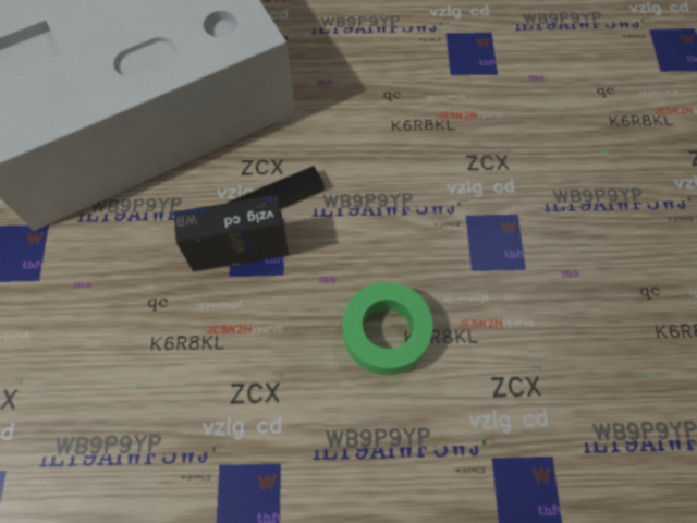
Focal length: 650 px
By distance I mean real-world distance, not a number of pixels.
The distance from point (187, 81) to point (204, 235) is 0.098 m.
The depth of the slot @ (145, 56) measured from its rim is 0.004 m.
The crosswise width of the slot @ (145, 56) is 0.022 m.
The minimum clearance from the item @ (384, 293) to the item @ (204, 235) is 0.057 m.
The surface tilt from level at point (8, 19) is 0°.
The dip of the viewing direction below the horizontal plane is 67°.
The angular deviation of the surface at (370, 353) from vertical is 90°.
